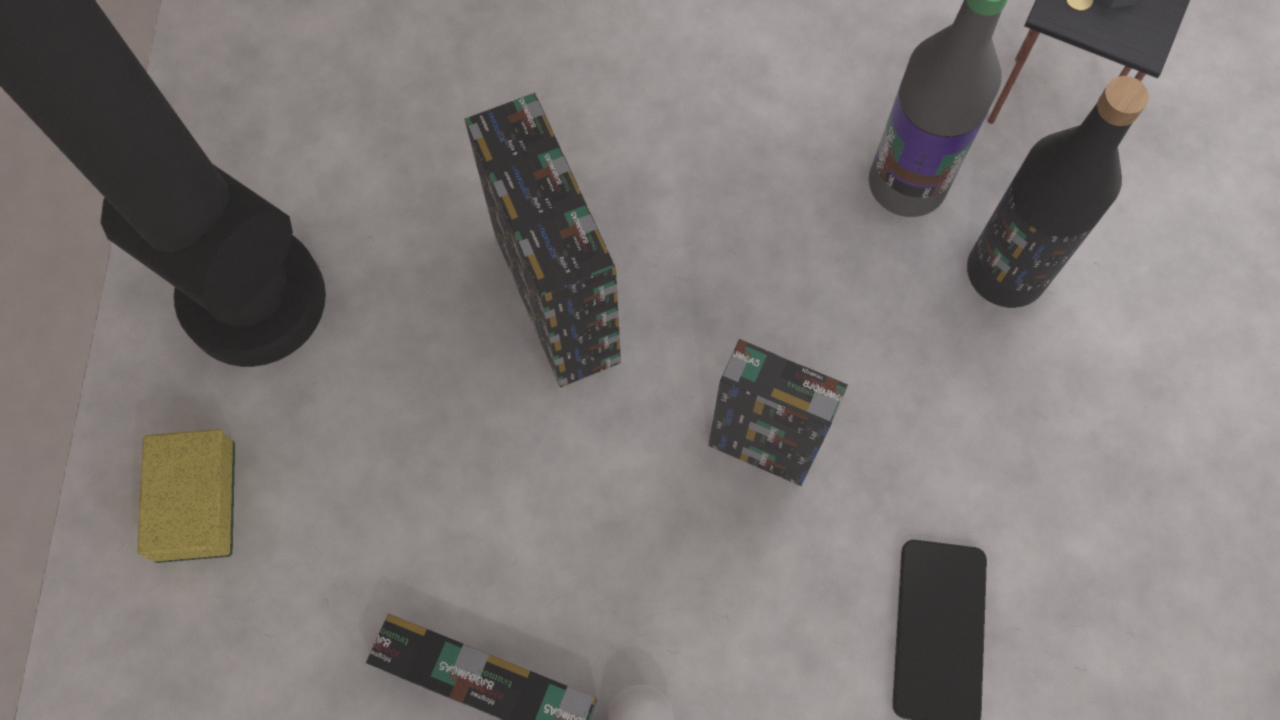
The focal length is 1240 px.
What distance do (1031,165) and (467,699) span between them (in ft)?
2.004

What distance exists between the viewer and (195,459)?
3.438 feet

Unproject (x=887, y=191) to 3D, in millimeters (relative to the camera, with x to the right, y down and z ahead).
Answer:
(228, -155, 1142)

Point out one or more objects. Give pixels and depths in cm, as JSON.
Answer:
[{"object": "phone", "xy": [940, 632], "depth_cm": 102.8}]

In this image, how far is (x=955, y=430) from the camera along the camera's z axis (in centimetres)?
109.5

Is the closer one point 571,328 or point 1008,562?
point 571,328

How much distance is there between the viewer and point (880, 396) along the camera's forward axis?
1.106 metres

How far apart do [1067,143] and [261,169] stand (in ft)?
2.394

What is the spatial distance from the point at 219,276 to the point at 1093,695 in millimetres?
778

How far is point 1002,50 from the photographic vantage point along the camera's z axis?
122.8cm

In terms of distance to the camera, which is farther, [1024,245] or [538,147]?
[1024,245]

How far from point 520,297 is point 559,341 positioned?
0.483ft

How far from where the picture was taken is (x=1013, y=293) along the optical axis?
1.105 metres

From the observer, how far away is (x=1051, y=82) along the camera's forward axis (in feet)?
3.986

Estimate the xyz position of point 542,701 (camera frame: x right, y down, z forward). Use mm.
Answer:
(-77, 270, 981)

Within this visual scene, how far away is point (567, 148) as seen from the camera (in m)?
1.192

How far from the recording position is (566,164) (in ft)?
3.107
